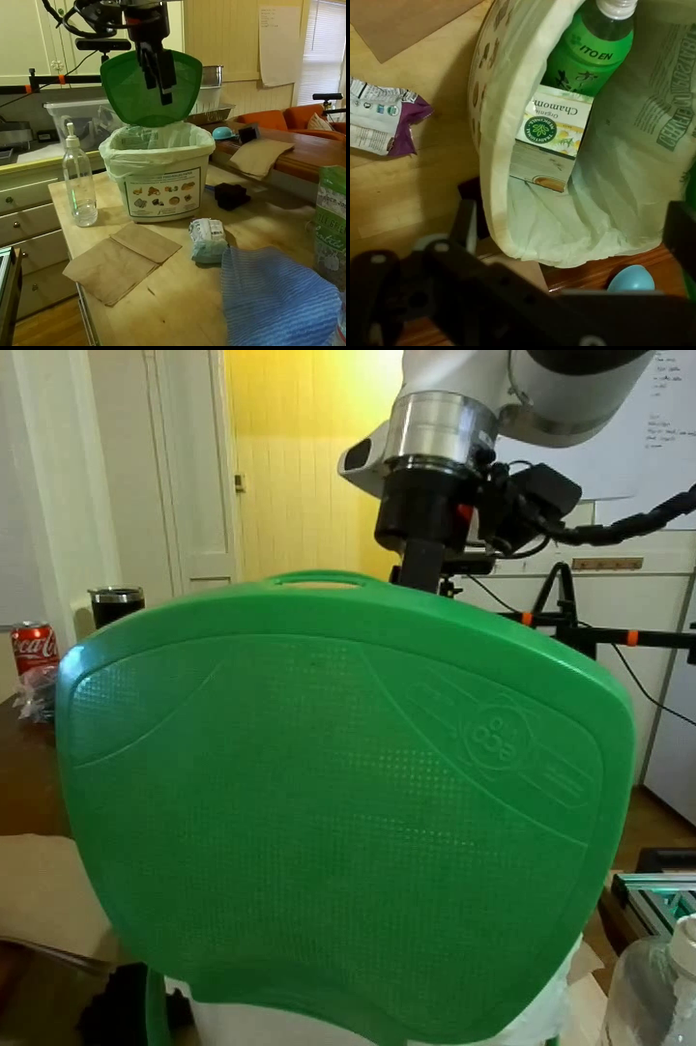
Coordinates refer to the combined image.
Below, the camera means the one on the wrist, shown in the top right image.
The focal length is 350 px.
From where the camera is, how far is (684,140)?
0.32m

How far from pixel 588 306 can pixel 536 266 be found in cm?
38.2

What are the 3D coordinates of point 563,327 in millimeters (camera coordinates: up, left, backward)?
(-32, -8, -74)

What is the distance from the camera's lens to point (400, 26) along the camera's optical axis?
0.39 meters

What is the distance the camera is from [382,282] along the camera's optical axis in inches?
3.72

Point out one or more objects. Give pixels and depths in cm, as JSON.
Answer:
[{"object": "Ito En bottle", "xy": [593, 55], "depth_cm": 29.6}]

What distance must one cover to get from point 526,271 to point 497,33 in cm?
29.3

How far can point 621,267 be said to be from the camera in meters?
0.50

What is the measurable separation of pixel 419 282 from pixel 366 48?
356 mm

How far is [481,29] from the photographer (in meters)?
0.42

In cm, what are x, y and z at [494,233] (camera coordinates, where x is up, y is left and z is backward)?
(-5.5, 2.6, -31.7)

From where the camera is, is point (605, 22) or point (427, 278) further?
point (605, 22)

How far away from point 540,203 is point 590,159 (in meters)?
0.08

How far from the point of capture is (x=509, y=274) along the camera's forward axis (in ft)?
0.31

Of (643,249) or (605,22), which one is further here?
(643,249)

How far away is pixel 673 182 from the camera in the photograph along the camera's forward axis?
0.33 metres

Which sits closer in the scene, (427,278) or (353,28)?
(427,278)

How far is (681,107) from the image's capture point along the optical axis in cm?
32.4
